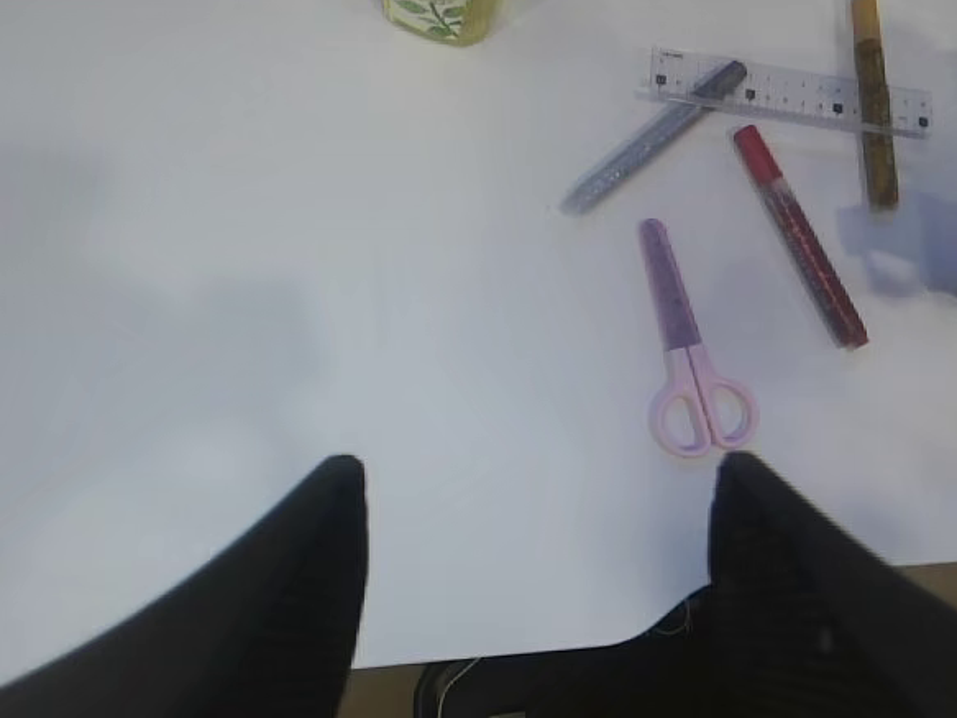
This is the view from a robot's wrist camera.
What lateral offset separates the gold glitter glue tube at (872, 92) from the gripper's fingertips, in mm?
186 millimeters right
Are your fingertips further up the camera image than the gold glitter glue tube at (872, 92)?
no
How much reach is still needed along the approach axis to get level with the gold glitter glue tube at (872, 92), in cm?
35.8 centimeters
